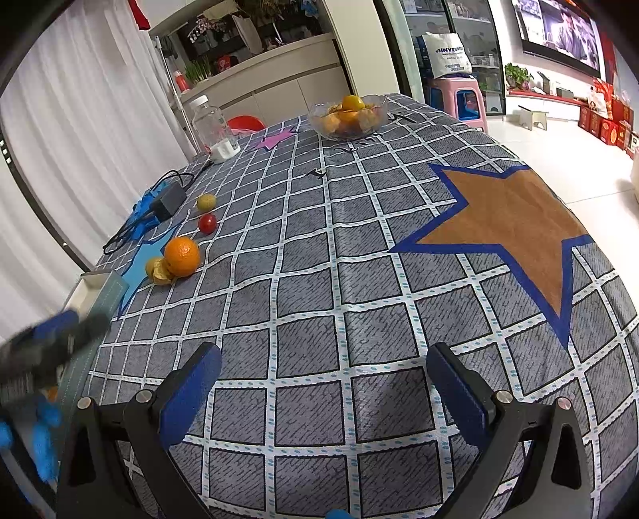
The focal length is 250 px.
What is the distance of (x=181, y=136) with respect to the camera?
4.117ft

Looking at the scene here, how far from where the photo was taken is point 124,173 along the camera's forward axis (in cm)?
76.9

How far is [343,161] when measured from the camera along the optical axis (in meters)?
0.271

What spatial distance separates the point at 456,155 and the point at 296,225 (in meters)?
0.184

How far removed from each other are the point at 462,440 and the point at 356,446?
5.0 cm

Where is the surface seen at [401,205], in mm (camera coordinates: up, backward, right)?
(55, -190, 65)

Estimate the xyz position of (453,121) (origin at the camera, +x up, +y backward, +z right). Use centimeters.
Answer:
(21.1, -25.9, 18.2)

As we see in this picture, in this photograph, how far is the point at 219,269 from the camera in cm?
20.9

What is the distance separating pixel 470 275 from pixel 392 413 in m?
0.091

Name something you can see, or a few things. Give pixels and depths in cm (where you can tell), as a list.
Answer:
- clear jar (214, 130)
- cherry tomato (207, 224): 25.2 cm
- orange (182, 256): 20.2 cm

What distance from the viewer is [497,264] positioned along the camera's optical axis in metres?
0.125

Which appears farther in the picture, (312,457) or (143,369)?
(143,369)

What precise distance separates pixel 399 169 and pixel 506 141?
1.754 m

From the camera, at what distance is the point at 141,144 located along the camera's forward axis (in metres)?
0.964

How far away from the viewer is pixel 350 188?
0.744 ft

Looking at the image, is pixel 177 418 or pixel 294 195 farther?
pixel 294 195

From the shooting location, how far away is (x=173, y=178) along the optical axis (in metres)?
0.553

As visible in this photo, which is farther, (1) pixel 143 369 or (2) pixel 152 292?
(2) pixel 152 292
